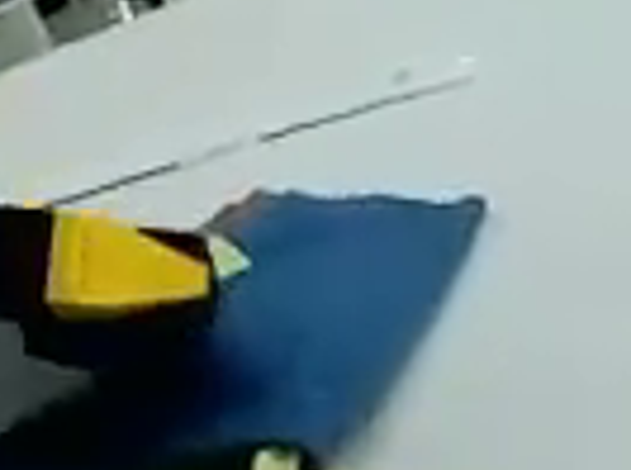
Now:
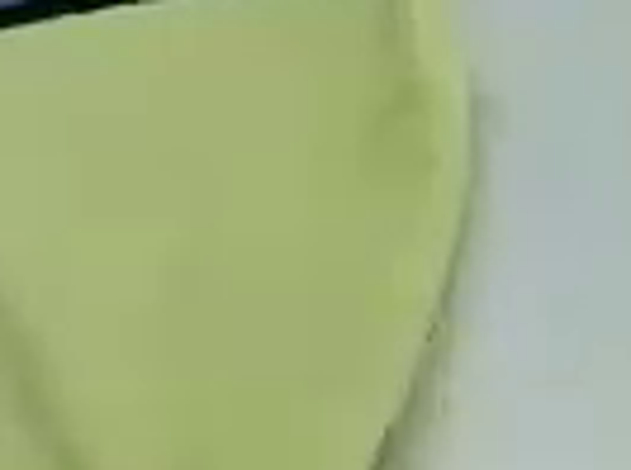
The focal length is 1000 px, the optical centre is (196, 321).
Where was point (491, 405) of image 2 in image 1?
out of view
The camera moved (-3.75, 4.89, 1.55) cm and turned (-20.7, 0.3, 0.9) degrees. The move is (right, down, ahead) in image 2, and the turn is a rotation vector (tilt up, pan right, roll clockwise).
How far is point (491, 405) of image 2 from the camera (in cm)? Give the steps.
Match in image 1: out of view, so can't triangulate
Depth ≈ 15.6 cm
